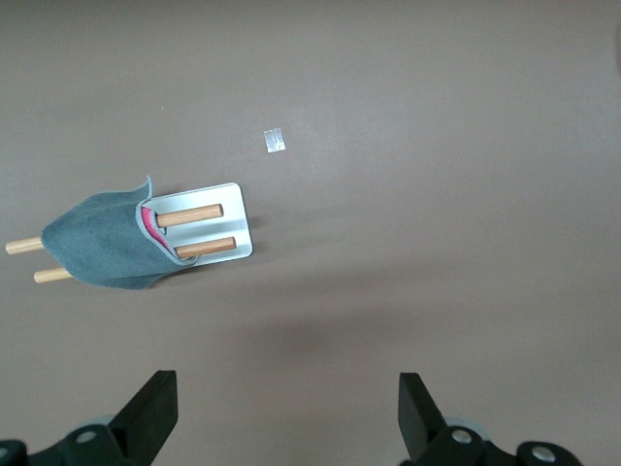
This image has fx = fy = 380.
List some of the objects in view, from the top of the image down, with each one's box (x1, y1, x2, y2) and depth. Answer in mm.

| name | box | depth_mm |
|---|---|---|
| clear tape piece | [264, 128, 285, 153] | 526 |
| blue cloth | [42, 178, 197, 289] | 397 |
| white rectangular tray | [145, 183, 252, 266] | 534 |
| wooden dowel | [5, 204, 223, 255] | 407 |
| wooden dowel | [34, 237, 237, 283] | 441 |

